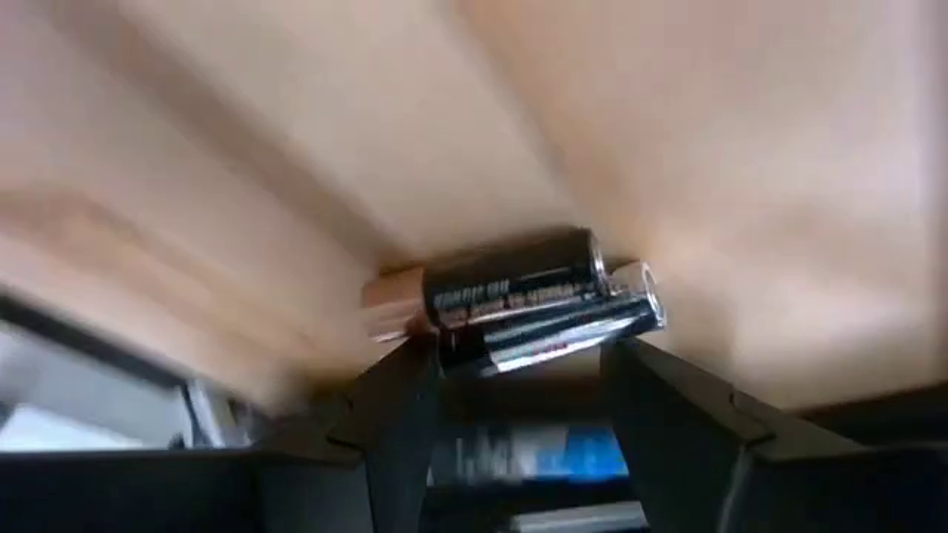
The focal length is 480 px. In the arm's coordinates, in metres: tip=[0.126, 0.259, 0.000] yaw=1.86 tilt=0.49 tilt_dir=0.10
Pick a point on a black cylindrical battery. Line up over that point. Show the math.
Black cylindrical battery: pixel (544, 274)
Going straight down, the gripper lands at: (529, 348)
Offset right in the picture ~ 0.000 m
Offset up in the picture ~ 0.026 m
Picture right, in the arm's axes = (cos(yaw), sin(yaw)) = (cos(1.86), sin(1.86)) = (-0.285, 0.958)
Picture up, in the arm's axes = (-sin(yaw), cos(yaw)) = (-0.958, -0.285)
Move = offset right * picture right + offset up * picture up = 0.000 * (-0.285, 0.958) + 0.026 * (-0.958, -0.285) = (-0.025, -0.007) m
Goal = tip + move = (0.126, 0.259) + (-0.025, -0.007) = (0.101, 0.252) m
Distance to move = sqrt((-0.025)**2 + (-0.007)**2) = 0.026 m
Lined up before moving (within 0.02 m)? 0.026 >= 0.02, so no
